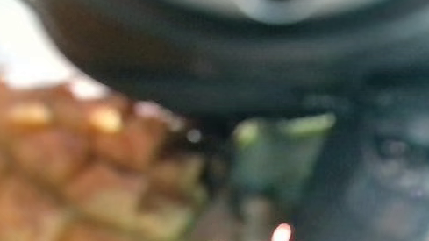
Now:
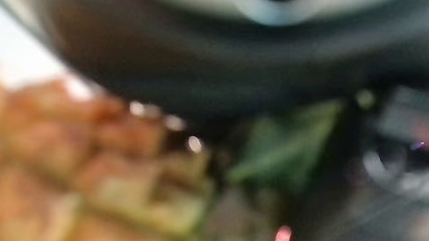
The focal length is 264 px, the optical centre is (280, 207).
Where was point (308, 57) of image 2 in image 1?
moved
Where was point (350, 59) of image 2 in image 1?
on the gripper
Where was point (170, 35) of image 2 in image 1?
on the gripper
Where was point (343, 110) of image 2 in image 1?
on the gripper
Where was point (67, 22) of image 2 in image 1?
on the gripper
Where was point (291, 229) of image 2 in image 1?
on the gripper
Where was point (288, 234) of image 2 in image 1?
on the gripper
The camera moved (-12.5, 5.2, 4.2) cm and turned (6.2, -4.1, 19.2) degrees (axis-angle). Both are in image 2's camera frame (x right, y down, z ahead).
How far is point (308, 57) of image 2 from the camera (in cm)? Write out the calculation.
Same point in image 1: it moved, so can't triangulate
Depth by eye ≈ 5.2 cm
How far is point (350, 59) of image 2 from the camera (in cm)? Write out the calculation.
Same point in image 1: it moves with the camera, so can't triangulate
Depth by eye ≈ 5.2 cm
